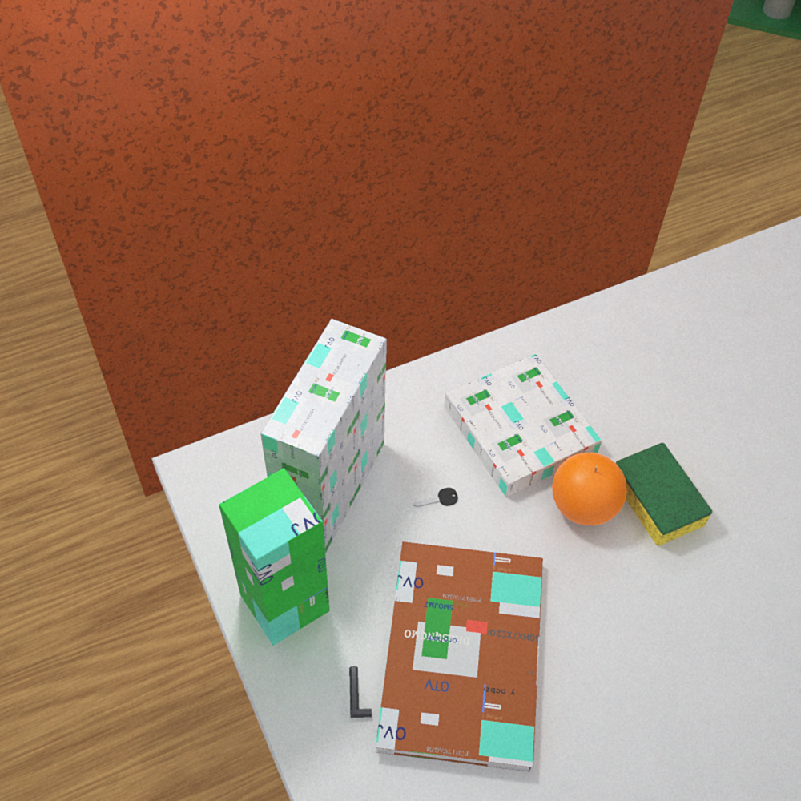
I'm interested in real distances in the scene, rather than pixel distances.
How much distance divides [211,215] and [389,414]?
16.08 inches

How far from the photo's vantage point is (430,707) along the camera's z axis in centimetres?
106.3

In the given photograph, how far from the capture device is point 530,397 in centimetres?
126.4

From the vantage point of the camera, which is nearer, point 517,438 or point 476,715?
point 476,715

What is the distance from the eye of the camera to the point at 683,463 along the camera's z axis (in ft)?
4.109

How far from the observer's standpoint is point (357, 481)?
1.195 m

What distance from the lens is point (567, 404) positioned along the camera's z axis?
1.260 metres

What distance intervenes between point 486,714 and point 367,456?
31.0 cm

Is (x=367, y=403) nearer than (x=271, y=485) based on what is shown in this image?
No

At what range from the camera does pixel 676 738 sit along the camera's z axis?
106.8 centimetres

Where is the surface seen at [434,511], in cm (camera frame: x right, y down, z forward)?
(3.9, 12.6, 120.8)

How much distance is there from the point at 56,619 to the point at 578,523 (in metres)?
1.013

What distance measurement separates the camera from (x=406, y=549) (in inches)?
45.75

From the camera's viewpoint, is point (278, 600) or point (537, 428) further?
point (537, 428)

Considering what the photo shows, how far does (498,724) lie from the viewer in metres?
1.055

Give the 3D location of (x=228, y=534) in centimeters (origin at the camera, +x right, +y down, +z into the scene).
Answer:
(-16.3, 12.8, 101.4)

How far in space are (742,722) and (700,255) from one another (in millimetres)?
639
